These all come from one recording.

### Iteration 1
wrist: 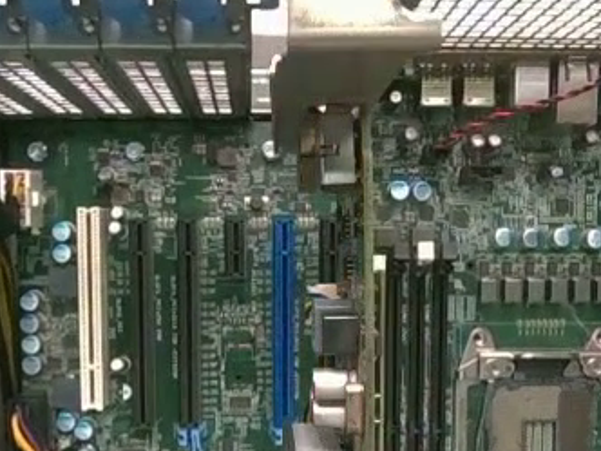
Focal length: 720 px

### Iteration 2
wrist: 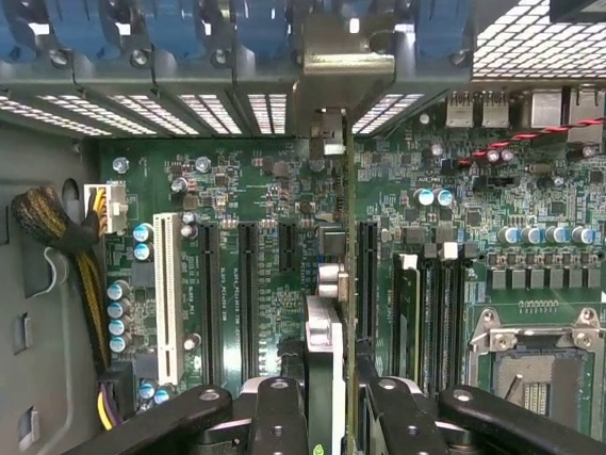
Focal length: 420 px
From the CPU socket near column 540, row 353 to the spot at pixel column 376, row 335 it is 9.0 cm.
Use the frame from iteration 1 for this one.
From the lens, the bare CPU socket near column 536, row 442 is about 31.3 cm away.
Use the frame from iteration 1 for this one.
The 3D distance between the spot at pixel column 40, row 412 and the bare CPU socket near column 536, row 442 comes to 21.7 cm.
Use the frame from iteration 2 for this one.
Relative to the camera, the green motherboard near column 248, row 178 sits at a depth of 21.4 cm.
